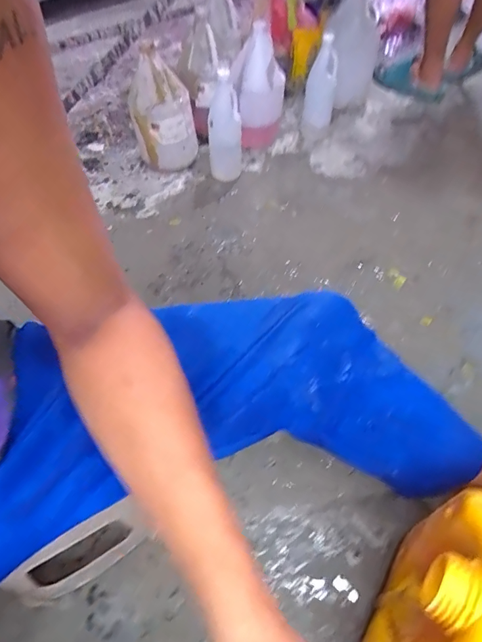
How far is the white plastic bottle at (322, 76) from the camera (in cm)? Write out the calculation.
Edges: (330, 32), (315, 132)
True size ≈ 30.3 cm
Size in the image = sqrt((330 - 315)^2 + (132 - 32)^2) = 101 px
Focal length ≈ 420 px
Distance from the camera = focal length * true size / size in the image = 420 * 30.3 / 101 = 126.0 cm
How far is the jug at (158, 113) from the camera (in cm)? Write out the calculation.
Edges: (146, 39), (173, 171)
True size ≈ 34.4 cm
Size in the image = sqrt((173 - 146)^2 + (171 - 39)^2) = 135 px
Distance from the camera = focal length * true size / size in the image = 420 * 34.4 / 135 = 107.0 cm
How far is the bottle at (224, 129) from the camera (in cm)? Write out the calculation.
Edges: (223, 77), (227, 182)
True size ≈ 26.9 cm
Size in the image = sqrt((227 - 223)^2 + (182 - 77)^2) = 105 px
Distance from the camera = focal length * true size / size in the image = 420 * 26.9 / 105 = 107.6 cm
